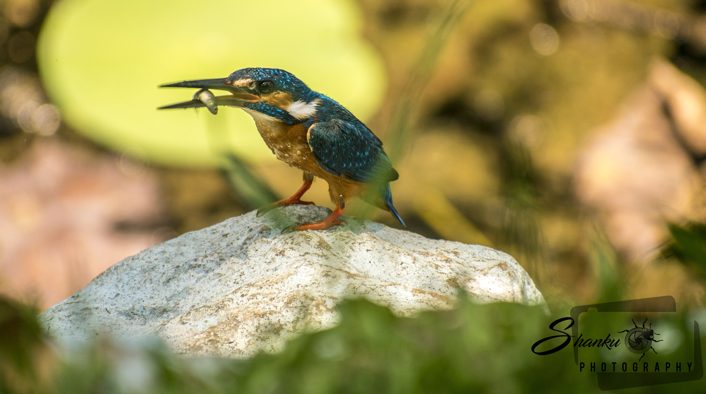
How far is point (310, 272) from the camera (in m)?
6.362
